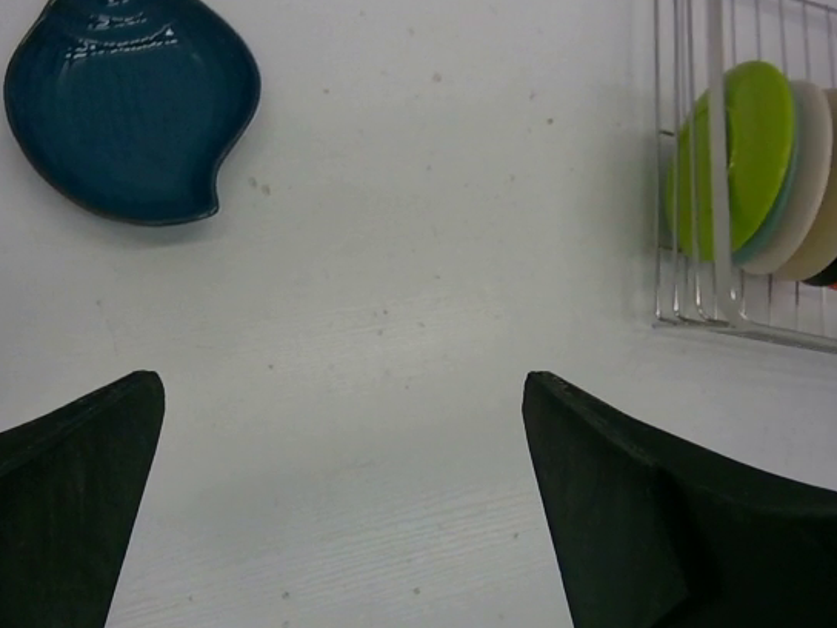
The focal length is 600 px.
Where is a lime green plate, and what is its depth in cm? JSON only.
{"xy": [742, 140], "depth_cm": 41.9}
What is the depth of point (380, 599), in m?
0.42
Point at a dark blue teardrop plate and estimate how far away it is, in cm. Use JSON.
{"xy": [130, 94], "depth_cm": 40.1}
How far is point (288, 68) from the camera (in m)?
0.47
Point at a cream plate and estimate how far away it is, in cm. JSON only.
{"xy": [810, 171], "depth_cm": 40.1}
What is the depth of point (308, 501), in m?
0.42
